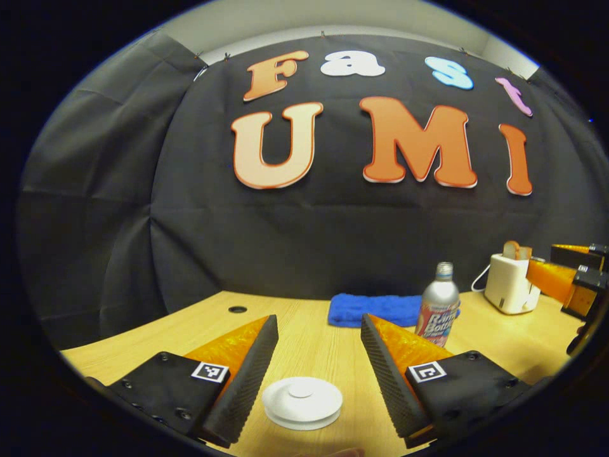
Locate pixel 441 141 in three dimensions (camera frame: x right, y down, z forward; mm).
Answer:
(395, -296, 444)

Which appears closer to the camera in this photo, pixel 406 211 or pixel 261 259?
pixel 406 211

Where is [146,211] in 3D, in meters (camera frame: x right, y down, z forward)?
(-0.587, -0.073, 0.584)

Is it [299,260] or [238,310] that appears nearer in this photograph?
[238,310]

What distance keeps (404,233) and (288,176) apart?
1.281 feet

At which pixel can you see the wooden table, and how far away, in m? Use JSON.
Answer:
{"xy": [315, 355], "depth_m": 0.305}

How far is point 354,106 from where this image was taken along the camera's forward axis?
0.511m

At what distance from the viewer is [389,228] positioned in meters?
0.536

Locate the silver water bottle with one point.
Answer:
(439, 304)

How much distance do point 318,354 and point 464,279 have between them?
51.8cm

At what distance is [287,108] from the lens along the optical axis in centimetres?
56.7

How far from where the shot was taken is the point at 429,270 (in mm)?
517

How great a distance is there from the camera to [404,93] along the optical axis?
1.503 feet

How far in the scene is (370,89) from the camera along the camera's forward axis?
486 millimetres

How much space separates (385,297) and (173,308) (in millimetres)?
802

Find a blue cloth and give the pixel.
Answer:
(375, 310)

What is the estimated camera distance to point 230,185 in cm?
62.4

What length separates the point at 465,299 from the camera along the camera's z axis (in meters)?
0.437

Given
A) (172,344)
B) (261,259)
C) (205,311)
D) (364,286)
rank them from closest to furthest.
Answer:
(172,344), (205,311), (364,286), (261,259)

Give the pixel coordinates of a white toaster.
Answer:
(509, 282)

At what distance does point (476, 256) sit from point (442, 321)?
419mm

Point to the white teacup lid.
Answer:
(302, 400)
